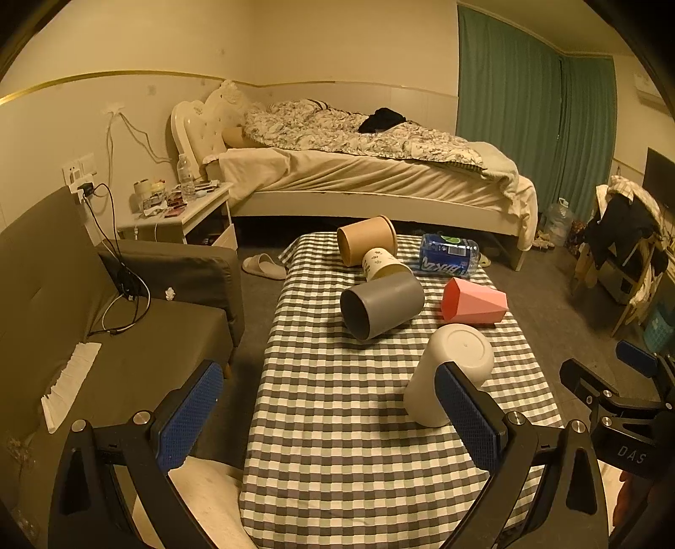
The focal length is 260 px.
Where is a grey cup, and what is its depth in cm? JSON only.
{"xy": [376, 305], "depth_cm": 30.8}
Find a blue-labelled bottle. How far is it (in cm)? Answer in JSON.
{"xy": [448, 256], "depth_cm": 43.2}
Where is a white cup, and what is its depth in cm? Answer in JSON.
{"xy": [378, 264], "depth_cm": 37.9}
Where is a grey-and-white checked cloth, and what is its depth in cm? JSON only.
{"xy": [341, 469], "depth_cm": 20.7}
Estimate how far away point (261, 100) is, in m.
2.132
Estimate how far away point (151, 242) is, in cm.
70.5
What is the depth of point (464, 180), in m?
1.150
